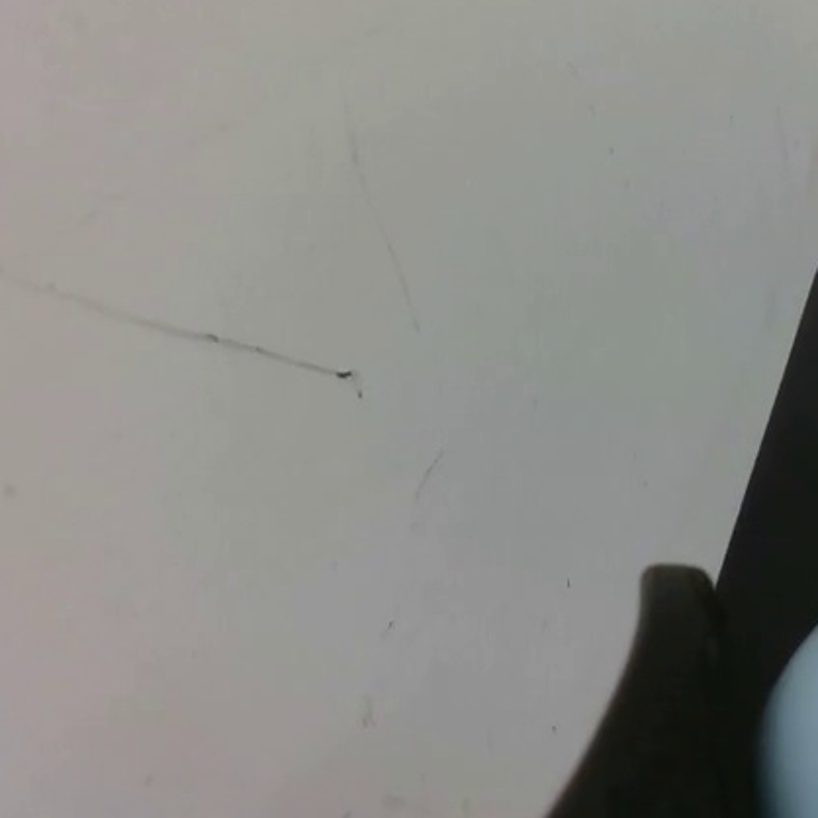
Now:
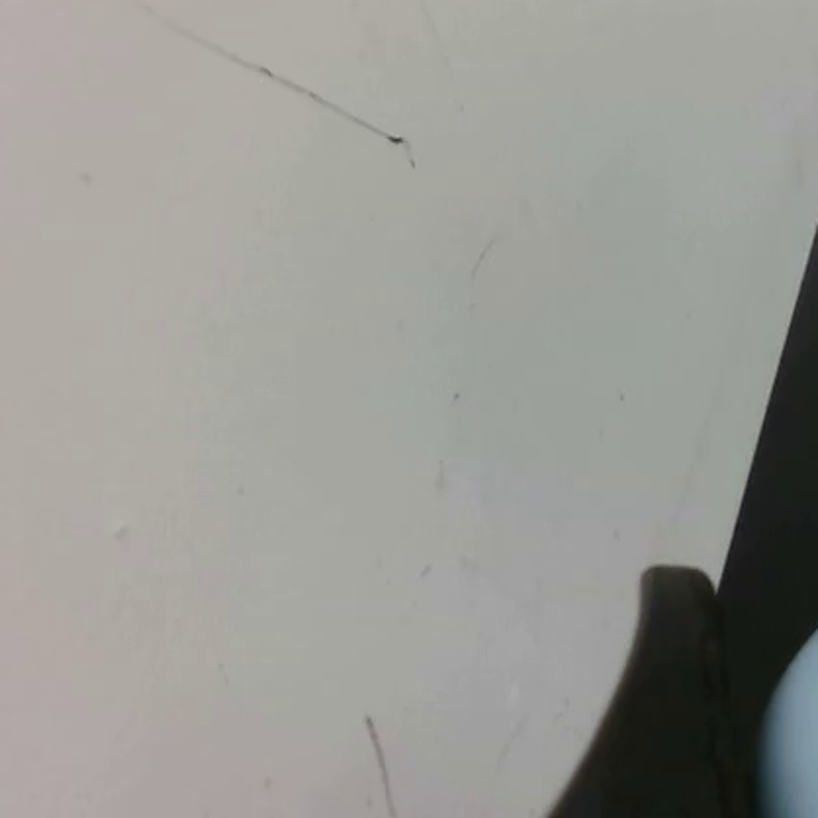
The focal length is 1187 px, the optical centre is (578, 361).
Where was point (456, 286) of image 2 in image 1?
[400, 510]
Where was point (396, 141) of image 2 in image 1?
[344, 376]
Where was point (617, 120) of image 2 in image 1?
[581, 301]
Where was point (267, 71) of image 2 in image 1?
[211, 335]
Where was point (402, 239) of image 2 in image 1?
[344, 475]
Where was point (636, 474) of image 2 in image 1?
[582, 660]
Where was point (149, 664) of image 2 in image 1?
out of view
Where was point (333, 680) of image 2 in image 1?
out of view
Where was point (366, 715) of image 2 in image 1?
out of view
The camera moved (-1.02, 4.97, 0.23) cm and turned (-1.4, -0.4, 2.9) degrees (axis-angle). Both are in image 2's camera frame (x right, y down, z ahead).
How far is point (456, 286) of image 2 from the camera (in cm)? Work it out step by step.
Same point in image 1: (400, 510)
Lens distortion: small
Corrected for the turn = (400, 510) rotated by (1.4, 0.4, -2.9) degrees = (416, 489)
Parallax in y = 489 − 286 = 203 px
Pixels from centre = 489 − 361 = 128 px
Depth = (focal length × move down − pixels from centre × move ahead) ÷ parallax = (1187 × 4.97 − 128 × 0.23) ÷ 203 = (5899.39 − 29.44) ÷ 203 = 5869.95 ÷ 203 = 28.9 cm
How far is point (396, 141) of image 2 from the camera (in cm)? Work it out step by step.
Same point in image 1: (344, 376)
Lens distortion: small
Corrected for the turn = (344, 376) rotated by (1.4, 0.4, -2.9) degrees = (353, 359)
Parallax in y = 359 − 141 = 218 px
Pixels from centre = 359 − 361 = -2 px
Depth = (focal length × move down − pixels from centre × move ahead) ÷ parallax = (1187 × 4.97 − (-2) × 0.23) ÷ 218 = (5899.39 − (-0.46)) ÷ 218 = 5899.85 ÷ 218 = 27.1 cm
